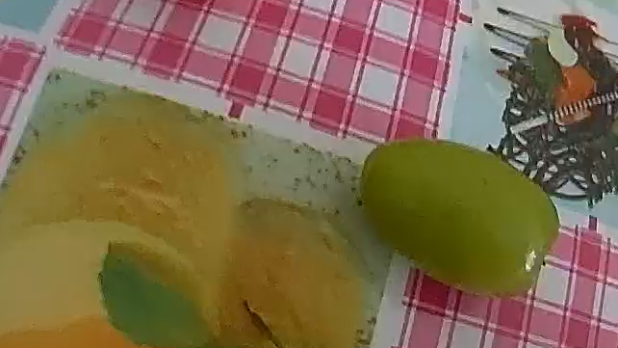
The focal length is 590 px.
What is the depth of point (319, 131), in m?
0.17
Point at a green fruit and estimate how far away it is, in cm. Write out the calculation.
Location: (465, 216)
Edge pixels: (420, 267), (493, 156)
Apparent size = sqrt((493 - 420)^2 + (267 - 156)^2) = 133 px
Actual size ≈ 3.4 cm
Distance from the camera = focal length * actual size / apparent size = 590 * 3.4 / 133 = 15.1 cm
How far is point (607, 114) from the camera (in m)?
0.19
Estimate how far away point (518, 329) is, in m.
0.16
